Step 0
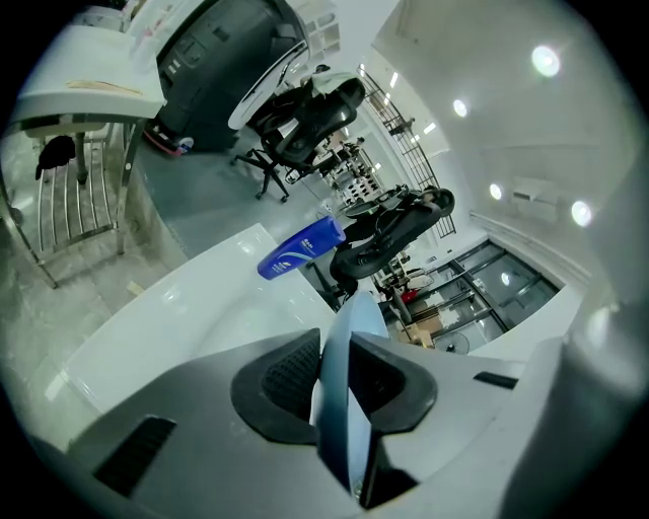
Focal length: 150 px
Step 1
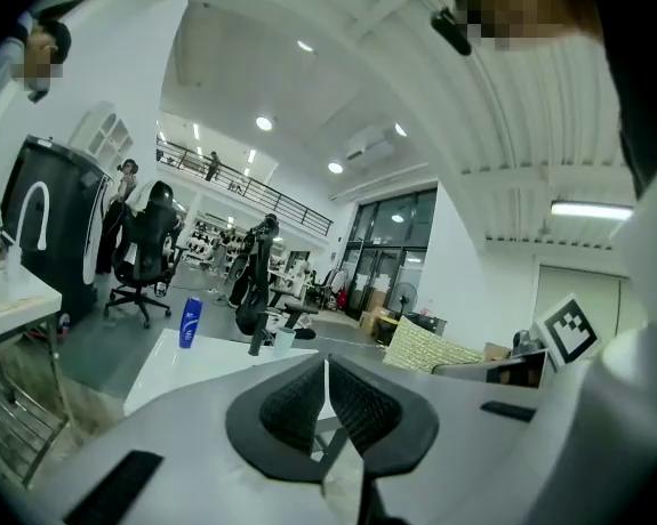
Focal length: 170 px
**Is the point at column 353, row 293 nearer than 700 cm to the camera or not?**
Yes

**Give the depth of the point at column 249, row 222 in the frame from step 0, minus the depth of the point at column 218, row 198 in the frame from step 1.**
-377.4 cm

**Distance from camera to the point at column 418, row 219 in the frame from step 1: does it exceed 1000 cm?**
No

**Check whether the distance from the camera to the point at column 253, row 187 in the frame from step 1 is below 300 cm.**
No

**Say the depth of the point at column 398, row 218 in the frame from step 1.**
527.5 cm

